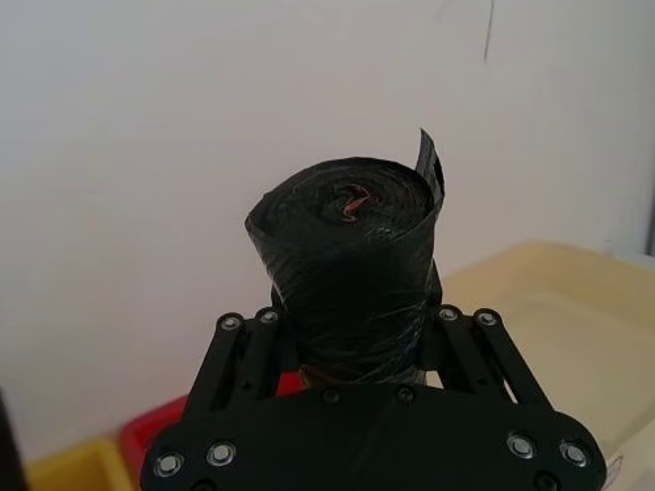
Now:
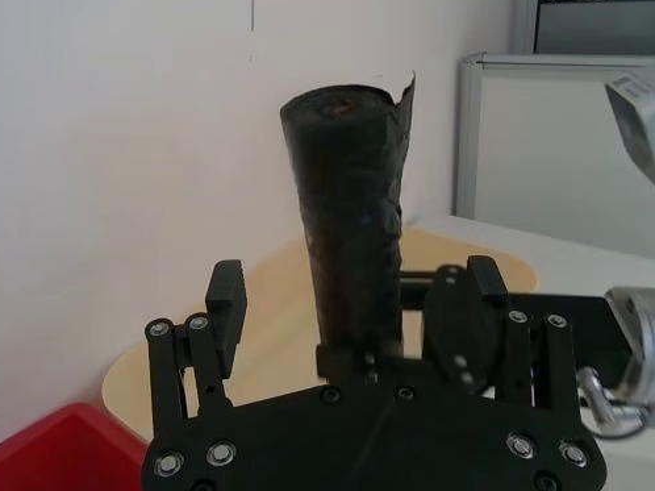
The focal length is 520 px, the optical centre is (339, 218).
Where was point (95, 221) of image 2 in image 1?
hidden
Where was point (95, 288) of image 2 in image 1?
hidden
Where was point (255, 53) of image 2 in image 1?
[484, 81]
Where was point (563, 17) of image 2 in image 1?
out of view
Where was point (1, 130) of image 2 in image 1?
[305, 127]
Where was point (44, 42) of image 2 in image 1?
[341, 65]
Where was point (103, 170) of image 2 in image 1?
hidden
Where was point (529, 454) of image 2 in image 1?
on the gripper
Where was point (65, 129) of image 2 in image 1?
[342, 131]
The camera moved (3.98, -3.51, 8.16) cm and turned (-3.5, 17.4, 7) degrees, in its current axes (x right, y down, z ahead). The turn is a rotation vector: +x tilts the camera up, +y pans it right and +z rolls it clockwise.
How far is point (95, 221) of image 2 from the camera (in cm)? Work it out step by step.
Same point in image 1: hidden, so can't triangulate
Depth ≈ 37.3 cm
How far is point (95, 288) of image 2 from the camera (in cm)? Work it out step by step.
Same point in image 1: hidden, so can't triangulate
Depth ≈ 38.3 cm
